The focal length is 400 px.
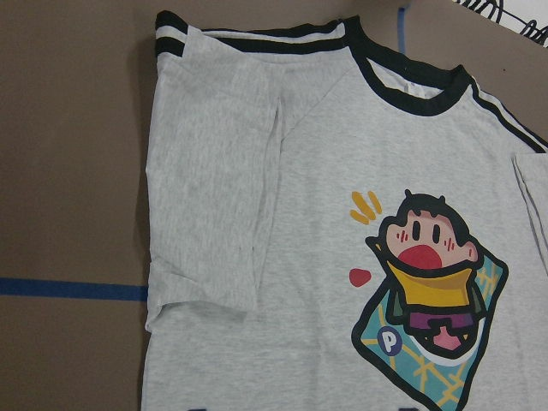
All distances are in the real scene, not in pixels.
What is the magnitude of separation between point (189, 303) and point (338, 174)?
0.180 meters

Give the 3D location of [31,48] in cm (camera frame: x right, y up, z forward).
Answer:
(-17.2, 11.3, 28.0)

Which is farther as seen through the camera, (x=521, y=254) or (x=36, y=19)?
(x=521, y=254)

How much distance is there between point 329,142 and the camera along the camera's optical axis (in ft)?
1.230

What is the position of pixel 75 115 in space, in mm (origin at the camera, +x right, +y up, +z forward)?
(-141, 66, 282)

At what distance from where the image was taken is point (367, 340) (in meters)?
0.339

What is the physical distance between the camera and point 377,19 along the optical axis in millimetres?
454

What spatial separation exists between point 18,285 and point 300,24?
1.099 feet

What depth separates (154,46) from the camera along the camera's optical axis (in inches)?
12.74

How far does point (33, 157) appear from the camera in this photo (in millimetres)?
263

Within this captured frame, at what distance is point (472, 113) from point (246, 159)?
12.35 inches

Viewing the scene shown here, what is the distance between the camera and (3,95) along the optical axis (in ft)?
0.868

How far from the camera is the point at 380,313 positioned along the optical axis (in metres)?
0.352

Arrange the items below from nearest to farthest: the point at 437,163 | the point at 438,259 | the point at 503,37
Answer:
1. the point at 438,259
2. the point at 437,163
3. the point at 503,37

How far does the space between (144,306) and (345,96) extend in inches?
10.79

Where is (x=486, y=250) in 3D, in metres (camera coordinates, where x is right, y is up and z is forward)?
(0.232, -0.047, 0.436)

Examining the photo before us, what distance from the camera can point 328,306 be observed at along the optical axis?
0.329 meters

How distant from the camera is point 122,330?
261 millimetres

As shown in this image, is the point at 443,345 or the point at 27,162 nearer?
the point at 27,162

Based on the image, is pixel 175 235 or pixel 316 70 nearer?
pixel 175 235

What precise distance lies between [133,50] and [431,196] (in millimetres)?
317

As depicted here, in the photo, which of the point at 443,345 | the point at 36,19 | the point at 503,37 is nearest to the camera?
the point at 36,19

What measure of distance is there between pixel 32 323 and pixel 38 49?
7.43 inches
